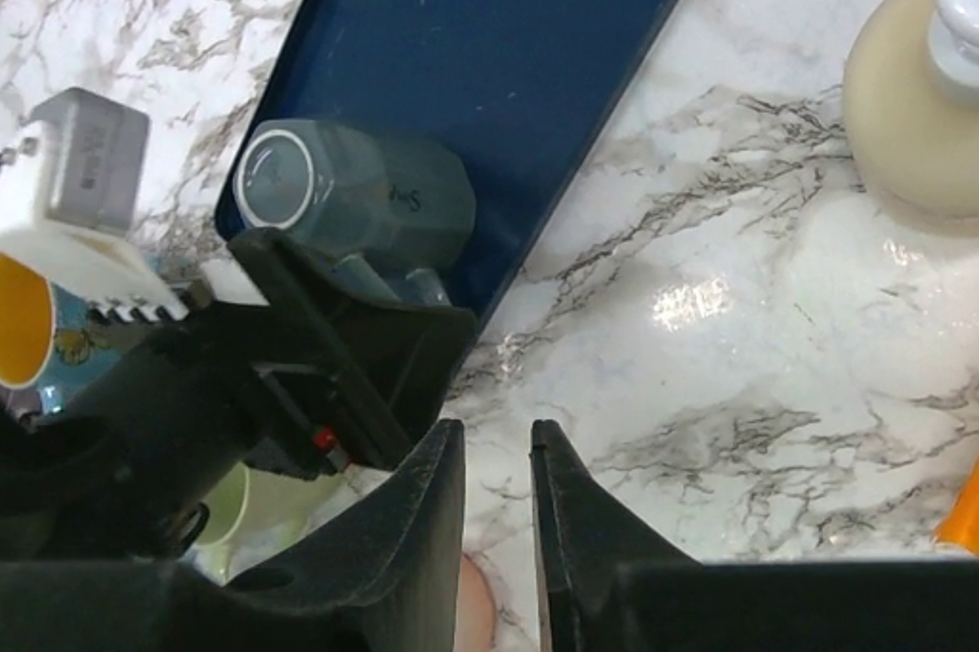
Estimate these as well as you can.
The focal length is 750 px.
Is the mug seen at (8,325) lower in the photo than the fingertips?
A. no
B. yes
A

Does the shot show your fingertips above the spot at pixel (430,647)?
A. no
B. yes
B

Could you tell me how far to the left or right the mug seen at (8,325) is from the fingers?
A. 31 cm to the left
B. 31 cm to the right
A

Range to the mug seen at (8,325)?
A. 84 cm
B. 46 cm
B

